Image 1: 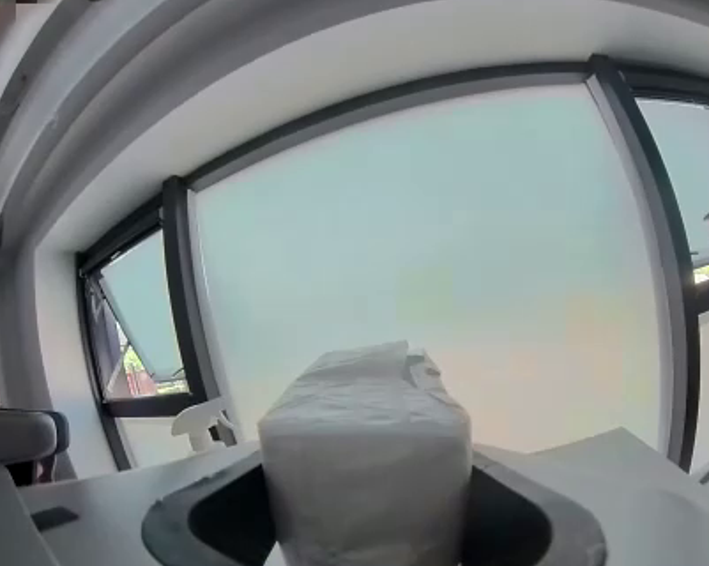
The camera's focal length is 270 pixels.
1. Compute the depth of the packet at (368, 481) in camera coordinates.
Approx. 2.6 inches
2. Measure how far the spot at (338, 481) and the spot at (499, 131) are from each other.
Approx. 40.4 inches
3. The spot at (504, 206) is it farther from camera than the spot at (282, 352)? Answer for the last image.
No
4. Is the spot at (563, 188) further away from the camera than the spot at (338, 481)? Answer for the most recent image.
Yes
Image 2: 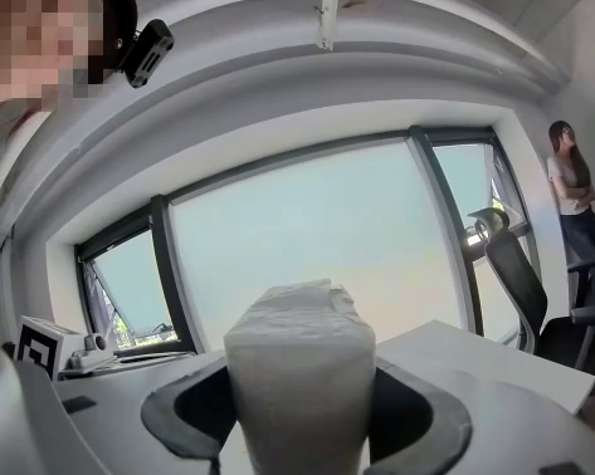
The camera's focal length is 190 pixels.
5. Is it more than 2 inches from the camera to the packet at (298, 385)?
Yes
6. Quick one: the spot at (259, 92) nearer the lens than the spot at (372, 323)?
Yes
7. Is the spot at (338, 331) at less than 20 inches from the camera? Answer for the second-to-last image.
No
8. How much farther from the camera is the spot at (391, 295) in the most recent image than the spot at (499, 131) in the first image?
8.8 inches
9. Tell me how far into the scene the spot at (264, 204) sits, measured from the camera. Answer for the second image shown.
Approx. 43.6 inches
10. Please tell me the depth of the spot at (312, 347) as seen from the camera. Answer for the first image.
Approx. 34.9 inches
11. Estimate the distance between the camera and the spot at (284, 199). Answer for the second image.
Approx. 43.6 inches
